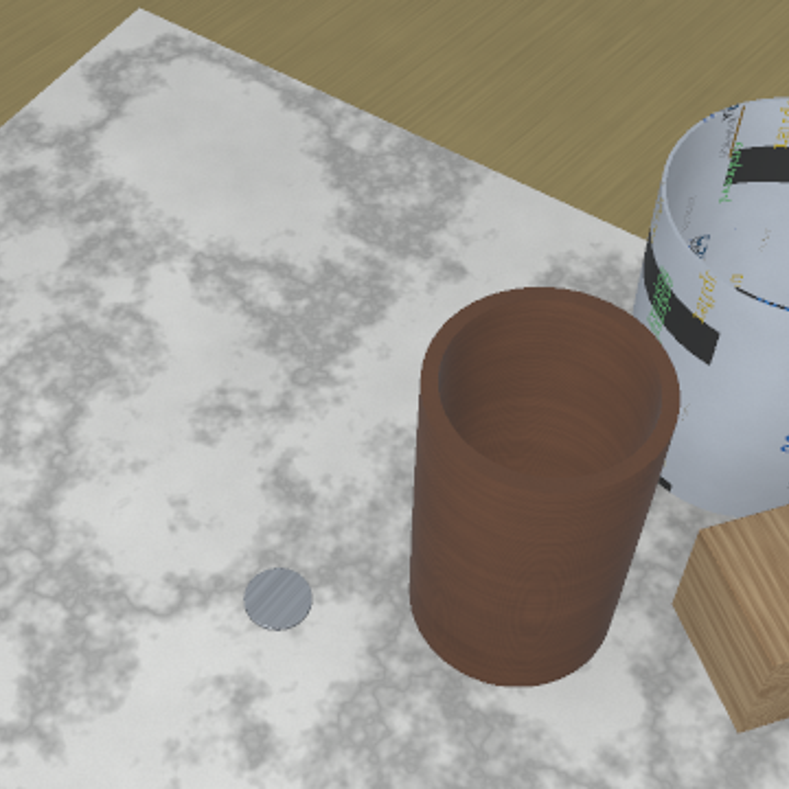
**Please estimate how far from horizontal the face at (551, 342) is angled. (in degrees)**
90

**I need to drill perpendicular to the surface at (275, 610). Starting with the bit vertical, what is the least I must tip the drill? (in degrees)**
0

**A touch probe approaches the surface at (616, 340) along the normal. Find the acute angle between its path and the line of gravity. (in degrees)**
90

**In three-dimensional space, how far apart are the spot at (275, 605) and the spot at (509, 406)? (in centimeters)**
10.3

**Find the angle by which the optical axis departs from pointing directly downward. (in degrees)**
37

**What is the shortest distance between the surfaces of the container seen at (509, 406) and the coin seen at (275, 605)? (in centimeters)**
3.2

